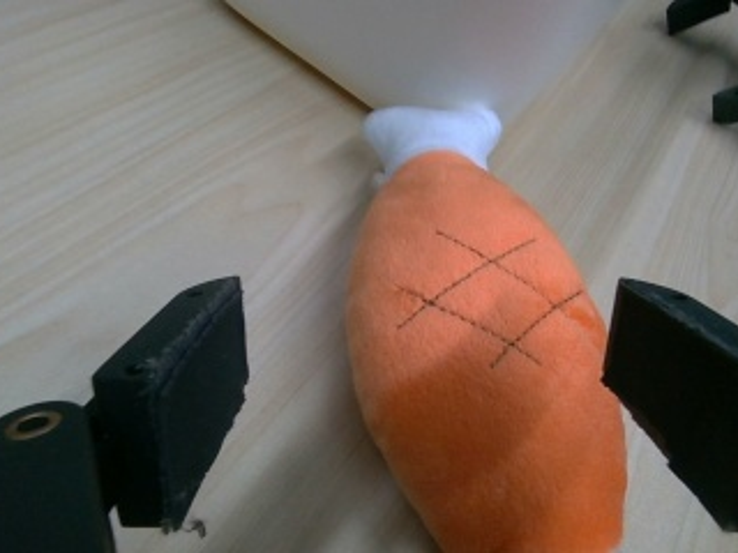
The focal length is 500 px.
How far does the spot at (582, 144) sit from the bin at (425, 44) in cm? 12.3
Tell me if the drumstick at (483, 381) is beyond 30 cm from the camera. No
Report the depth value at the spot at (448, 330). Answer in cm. 13.1
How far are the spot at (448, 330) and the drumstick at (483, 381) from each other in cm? 1.6
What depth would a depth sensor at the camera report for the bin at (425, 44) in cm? 18.9
